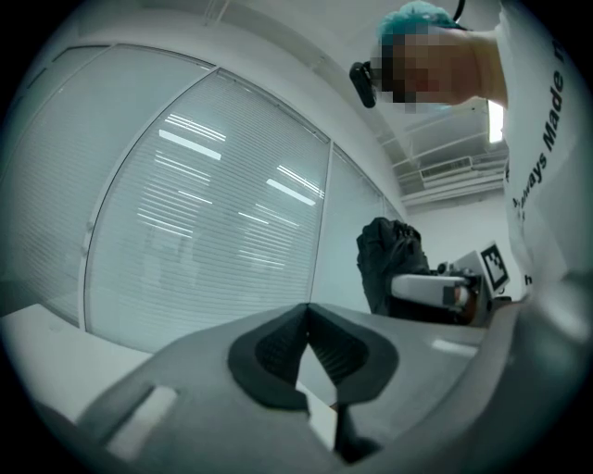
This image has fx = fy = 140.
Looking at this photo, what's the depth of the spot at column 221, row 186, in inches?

30.7 in

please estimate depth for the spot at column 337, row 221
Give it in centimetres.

136.7 cm

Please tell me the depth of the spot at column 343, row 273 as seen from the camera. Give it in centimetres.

134.3 cm

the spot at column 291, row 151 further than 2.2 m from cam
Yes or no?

no

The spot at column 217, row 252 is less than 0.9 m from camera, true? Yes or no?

yes

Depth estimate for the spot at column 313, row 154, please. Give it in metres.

1.274 m

